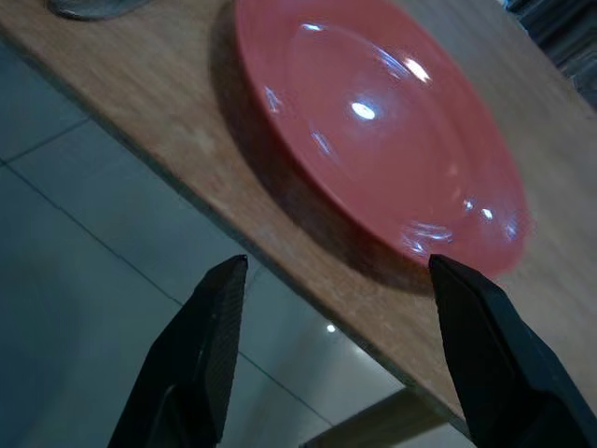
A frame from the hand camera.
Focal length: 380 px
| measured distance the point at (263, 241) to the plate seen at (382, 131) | 4 in |
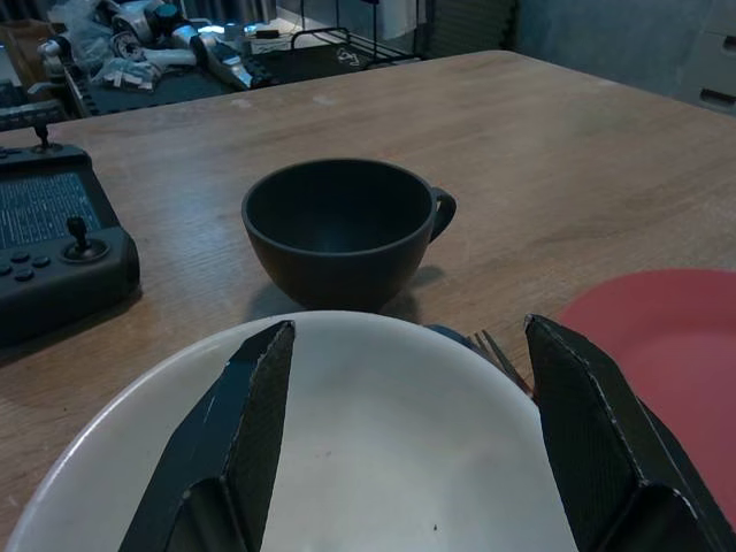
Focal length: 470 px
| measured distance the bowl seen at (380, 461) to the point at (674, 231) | 11 in |
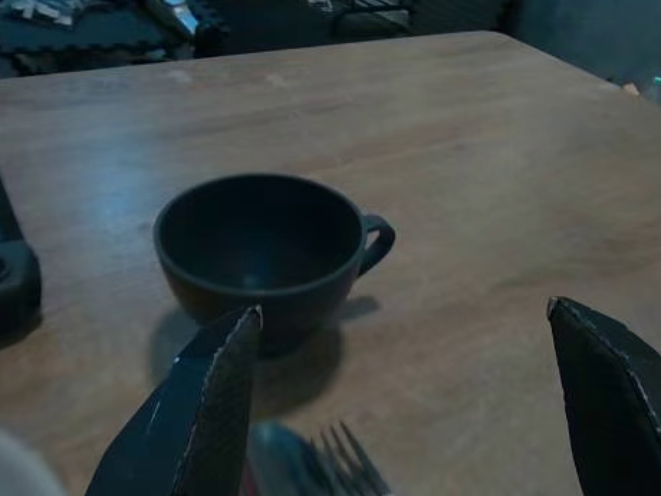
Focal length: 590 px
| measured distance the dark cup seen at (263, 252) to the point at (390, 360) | 4 in |
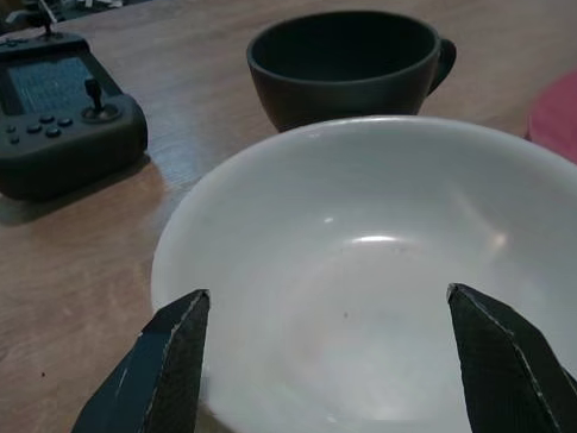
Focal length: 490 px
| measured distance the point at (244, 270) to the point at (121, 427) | 5 in |
